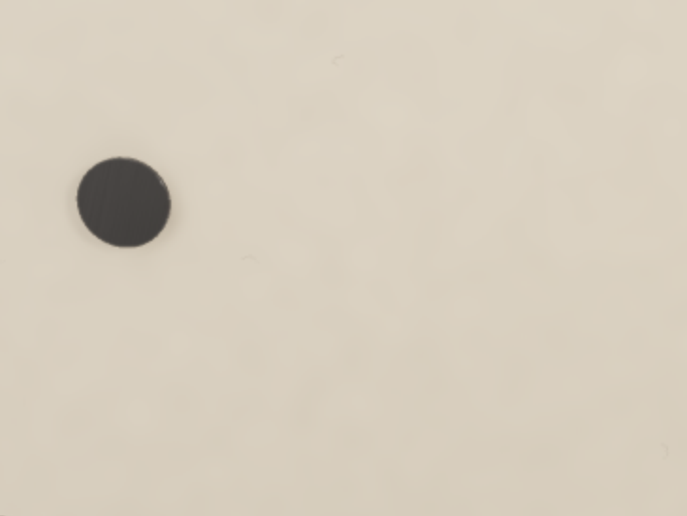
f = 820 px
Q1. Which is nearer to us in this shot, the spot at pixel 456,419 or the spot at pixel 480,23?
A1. The spot at pixel 480,23 is in front.

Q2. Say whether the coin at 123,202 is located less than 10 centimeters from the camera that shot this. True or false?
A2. false

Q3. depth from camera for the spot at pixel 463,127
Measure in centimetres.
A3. The camera is 19.3 centimeters from the spot at pixel 463,127.

